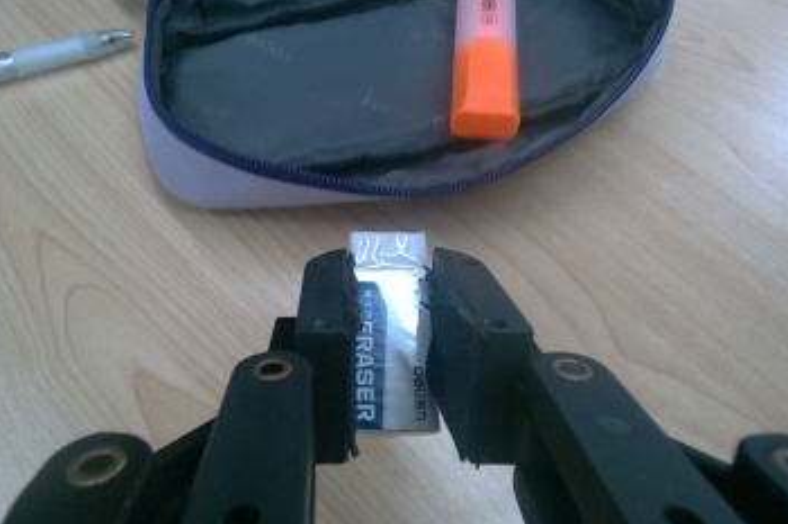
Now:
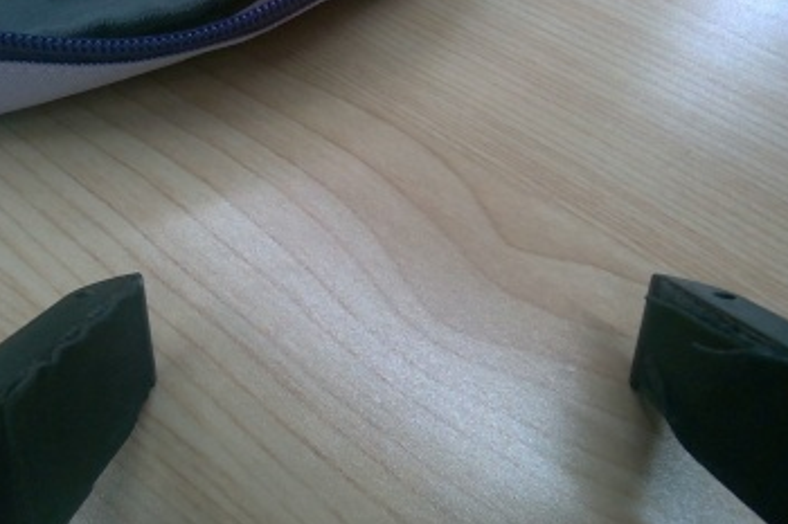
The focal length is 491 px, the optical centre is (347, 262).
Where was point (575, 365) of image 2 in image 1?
hidden
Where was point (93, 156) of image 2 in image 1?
[342, 241]
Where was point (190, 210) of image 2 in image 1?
hidden
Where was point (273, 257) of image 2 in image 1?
hidden
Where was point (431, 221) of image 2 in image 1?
[570, 329]
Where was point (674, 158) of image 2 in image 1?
[751, 311]
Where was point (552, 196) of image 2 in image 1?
[657, 325]
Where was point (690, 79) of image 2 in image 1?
[774, 250]
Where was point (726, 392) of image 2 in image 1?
on the gripper
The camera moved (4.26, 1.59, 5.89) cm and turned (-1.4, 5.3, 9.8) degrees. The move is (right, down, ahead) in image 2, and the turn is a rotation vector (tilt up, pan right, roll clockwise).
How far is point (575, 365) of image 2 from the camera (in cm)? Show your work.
Same point in image 1: hidden, so can't triangulate
Depth ~ 9.7 cm
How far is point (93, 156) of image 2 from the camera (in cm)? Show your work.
Same point in image 1: (342, 241)
Lens distortion: small
With the camera's turn undone = (342, 241) rotated by (1.4, -5.3, -9.8) degrees = (292, 234)
Shift in x = 292 - 93 = 199 px
Pixels from centre = 292 - 347 = -55 px
Depth = (focal length * move right - pixels from centre * move ahead) / shift = (491 * 4.26 - (-55) * 5.89) / 199 = (2091.66 - (-323.95)) / 199 = 2415.61 / 199 = 12.1 cm
